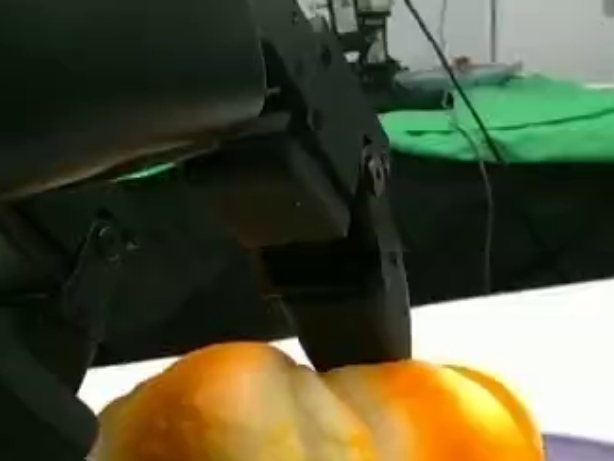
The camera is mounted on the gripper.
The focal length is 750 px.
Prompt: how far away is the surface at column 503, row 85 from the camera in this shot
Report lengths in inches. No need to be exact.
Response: 55 in from the camera.

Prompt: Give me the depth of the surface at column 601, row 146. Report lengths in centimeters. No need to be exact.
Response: I'd say 78 cm.

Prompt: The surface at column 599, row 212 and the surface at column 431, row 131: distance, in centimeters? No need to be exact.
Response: The distance is about 20 cm.

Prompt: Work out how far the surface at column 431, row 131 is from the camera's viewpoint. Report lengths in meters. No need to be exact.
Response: 0.79 m.

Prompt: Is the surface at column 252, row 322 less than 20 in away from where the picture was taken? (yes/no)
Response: No

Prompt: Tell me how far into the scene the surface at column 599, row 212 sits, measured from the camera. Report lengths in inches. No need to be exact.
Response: It's 32 in away.

